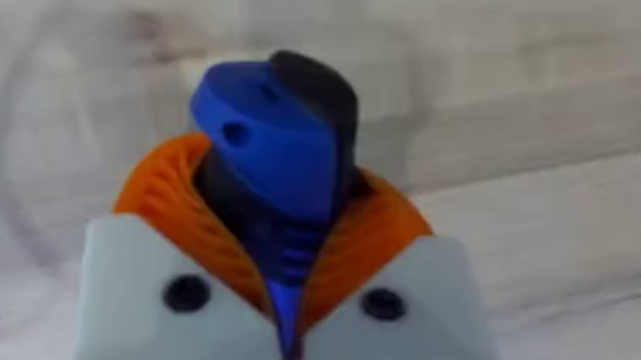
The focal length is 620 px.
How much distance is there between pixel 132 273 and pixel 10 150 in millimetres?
174

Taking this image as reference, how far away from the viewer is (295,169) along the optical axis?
182 millimetres

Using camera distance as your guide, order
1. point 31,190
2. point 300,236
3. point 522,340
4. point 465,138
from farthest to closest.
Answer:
point 522,340 > point 465,138 > point 31,190 > point 300,236

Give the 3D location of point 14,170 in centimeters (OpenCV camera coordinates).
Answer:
(-14.4, -0.4, 28.1)

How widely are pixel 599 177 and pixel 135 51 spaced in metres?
0.269

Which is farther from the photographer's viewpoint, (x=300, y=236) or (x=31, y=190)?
(x=31, y=190)

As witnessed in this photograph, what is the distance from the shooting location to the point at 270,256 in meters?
0.185

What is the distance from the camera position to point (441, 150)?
33.8 centimetres

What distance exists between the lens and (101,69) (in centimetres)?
28.1

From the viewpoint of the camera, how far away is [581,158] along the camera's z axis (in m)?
0.363

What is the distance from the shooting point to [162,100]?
0.292m

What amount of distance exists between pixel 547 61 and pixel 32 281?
0.292 meters

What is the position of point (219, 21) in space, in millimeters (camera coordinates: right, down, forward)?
(-49, -77, 291)

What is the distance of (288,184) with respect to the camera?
0.598 feet

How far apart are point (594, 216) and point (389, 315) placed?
0.272 meters

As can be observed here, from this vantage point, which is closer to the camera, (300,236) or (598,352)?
(300,236)

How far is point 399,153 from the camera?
0.332 meters

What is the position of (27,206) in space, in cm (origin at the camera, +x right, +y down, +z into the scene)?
(-14.0, 1.3, 28.6)

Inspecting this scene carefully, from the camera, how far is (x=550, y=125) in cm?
35.2

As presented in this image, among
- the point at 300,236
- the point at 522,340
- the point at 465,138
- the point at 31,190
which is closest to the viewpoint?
the point at 300,236

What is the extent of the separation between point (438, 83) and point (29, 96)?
205mm

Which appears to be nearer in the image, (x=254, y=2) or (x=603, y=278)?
(x=254, y=2)

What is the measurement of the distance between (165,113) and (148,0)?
0.177 ft
